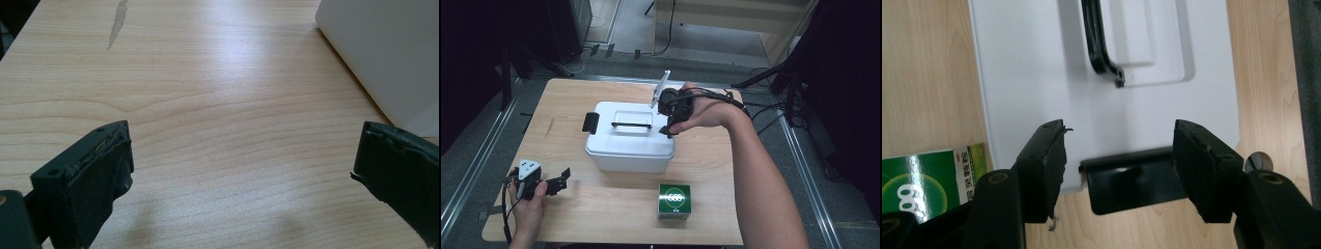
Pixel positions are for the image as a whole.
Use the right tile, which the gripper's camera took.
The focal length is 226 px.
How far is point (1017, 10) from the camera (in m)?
0.139
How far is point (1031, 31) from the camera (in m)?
0.140
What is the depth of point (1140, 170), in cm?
13.8
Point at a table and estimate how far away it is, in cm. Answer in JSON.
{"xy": [923, 62], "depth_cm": 25.9}
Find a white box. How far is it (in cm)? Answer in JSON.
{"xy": [1037, 93], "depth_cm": 14.1}
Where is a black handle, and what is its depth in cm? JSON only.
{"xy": [1099, 44], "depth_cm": 11.7}
